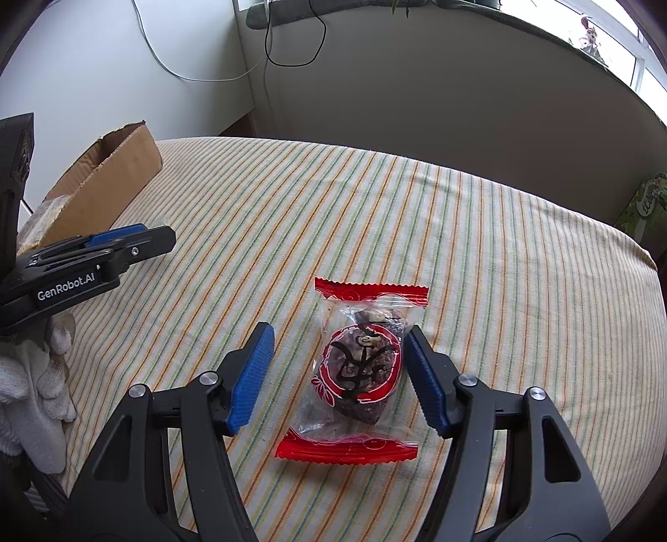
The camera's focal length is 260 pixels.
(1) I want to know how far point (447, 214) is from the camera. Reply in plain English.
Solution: 16.6 cm from the camera.
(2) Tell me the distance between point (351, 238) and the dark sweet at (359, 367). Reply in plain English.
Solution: ~9.0 cm
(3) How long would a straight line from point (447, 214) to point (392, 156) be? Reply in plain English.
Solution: About 7.7 cm.
